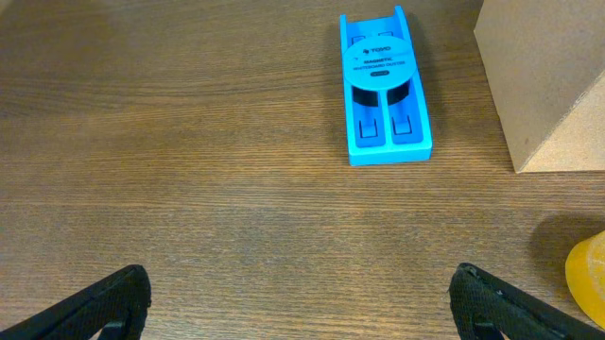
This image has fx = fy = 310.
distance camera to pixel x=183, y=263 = 204 mm.
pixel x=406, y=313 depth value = 165 mm.
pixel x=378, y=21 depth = 268 mm.
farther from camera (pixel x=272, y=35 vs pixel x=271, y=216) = Pixel x=272, y=35.
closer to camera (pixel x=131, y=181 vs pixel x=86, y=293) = Pixel x=86, y=293.
